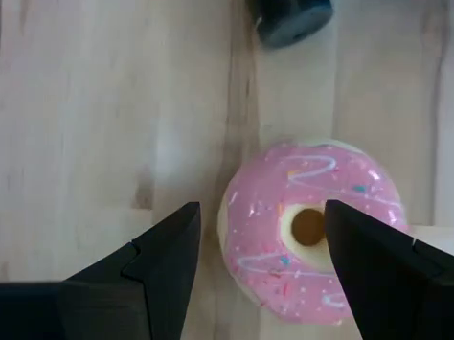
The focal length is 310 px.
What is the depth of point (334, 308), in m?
0.129
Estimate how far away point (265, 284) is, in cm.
13.0
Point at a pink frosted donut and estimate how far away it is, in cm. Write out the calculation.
Location: (313, 230)
Endpoints: (255, 301), (356, 148)
Span in pixels = sqrt((356 - 255)^2 + (301 - 148)^2) = 183 px
Real span ≈ 7.8 cm
Distance = focal length * real span / span in pixels = 310 * 7.8 / 183 = 13.2 cm
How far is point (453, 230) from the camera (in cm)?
15.9
